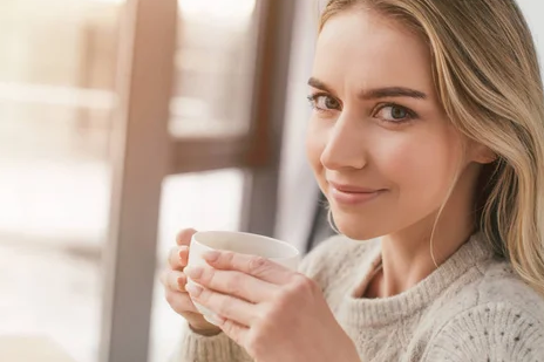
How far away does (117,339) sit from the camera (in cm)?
221

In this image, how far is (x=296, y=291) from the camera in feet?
2.59

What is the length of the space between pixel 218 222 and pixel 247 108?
1.36 feet

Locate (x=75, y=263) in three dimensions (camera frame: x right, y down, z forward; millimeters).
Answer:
(-863, 361, 3528)

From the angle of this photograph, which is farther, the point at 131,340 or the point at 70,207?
the point at 70,207

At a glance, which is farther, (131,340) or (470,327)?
(131,340)

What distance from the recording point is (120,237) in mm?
2135

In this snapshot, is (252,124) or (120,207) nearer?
(120,207)

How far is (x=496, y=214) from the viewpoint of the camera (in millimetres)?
1029

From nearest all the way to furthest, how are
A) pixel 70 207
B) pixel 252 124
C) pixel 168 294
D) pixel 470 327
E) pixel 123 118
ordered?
pixel 470 327, pixel 168 294, pixel 123 118, pixel 252 124, pixel 70 207

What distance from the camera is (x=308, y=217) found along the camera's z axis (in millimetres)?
2602

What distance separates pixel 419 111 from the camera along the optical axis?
93 cm

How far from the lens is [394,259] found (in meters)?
1.12

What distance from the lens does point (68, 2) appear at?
7.71 feet

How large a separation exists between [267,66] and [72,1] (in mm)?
681

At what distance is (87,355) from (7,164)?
2.53ft

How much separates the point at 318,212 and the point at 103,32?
0.88 m

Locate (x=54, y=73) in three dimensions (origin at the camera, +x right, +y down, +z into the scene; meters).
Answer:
(-0.67, -0.33, 2.48)

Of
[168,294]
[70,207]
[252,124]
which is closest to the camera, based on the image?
[168,294]

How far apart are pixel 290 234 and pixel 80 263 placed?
1271 mm

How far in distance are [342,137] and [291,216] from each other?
1.77 metres

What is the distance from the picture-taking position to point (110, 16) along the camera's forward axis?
89.7 inches

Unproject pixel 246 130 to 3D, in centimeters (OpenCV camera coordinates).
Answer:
(-8, -17, 268)
